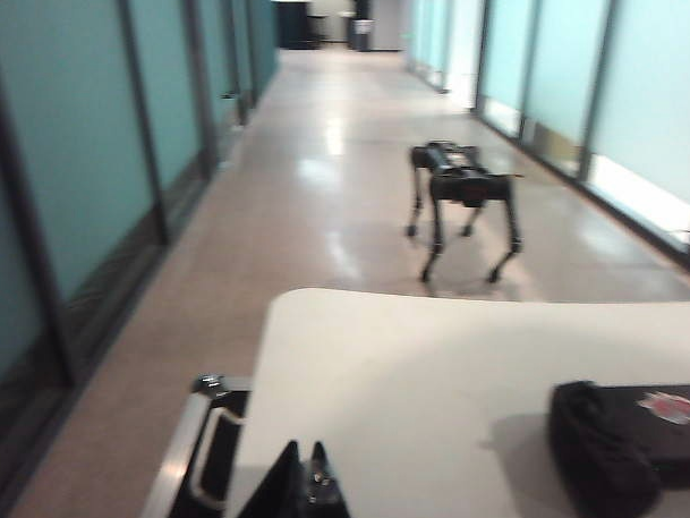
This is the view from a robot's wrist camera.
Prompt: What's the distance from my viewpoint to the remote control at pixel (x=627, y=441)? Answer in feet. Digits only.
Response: 1.2

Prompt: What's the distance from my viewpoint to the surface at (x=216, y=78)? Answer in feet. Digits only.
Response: 11.1

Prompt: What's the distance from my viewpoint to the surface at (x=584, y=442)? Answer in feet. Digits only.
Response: 1.2

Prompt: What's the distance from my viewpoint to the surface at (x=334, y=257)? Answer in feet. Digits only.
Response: 7.6

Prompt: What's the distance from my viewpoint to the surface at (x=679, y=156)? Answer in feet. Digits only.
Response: 7.5

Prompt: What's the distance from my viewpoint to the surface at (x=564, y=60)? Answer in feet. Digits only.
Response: 11.0

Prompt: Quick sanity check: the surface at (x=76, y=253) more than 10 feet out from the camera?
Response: no

